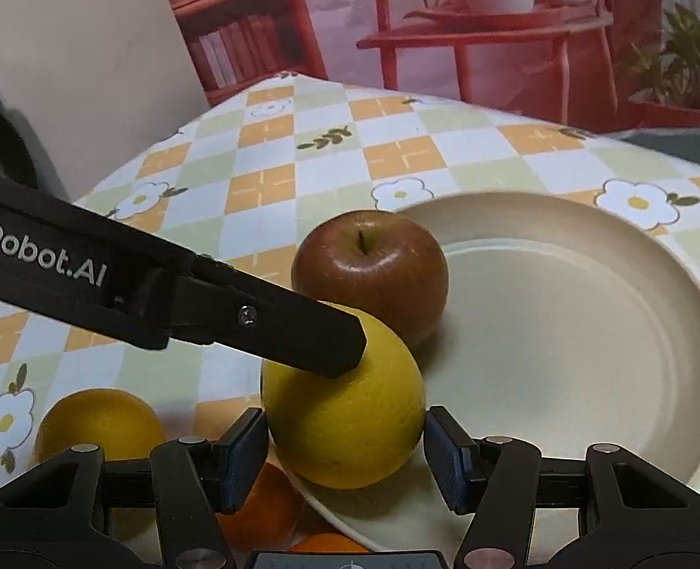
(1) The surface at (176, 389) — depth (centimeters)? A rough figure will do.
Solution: 24 cm
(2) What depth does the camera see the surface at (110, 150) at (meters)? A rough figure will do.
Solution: 1.14 m
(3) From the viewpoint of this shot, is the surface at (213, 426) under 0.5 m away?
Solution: Yes
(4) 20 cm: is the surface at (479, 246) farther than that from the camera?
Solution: Yes
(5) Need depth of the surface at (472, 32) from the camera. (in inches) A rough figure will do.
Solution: 28 in
